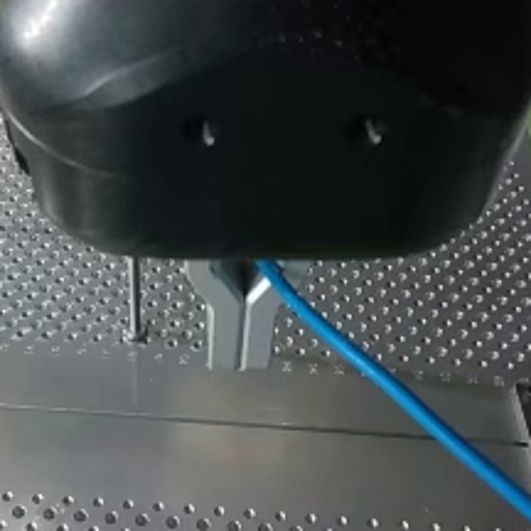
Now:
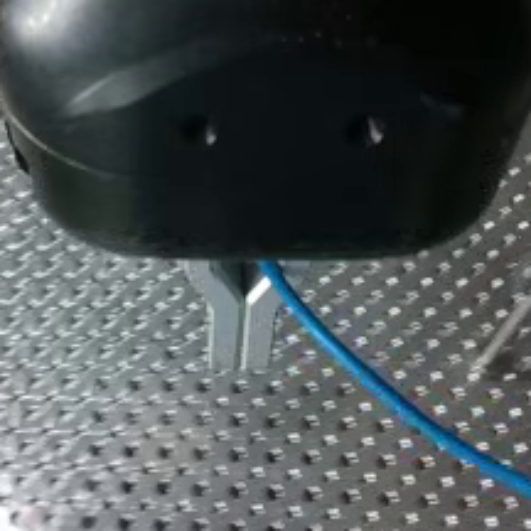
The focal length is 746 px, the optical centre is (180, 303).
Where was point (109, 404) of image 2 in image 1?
out of view
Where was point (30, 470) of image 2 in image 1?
out of view
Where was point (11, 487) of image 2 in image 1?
out of view
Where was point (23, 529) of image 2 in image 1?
out of view
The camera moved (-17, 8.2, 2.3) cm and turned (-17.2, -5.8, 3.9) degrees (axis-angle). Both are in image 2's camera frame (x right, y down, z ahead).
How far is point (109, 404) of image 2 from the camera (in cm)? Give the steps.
In image 1: out of view, so can't triangulate
Estimated depth ≈ 43.7 cm
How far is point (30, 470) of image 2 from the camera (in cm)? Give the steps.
In image 1: out of view, so can't triangulate
Estimated depth ≈ 42.5 cm
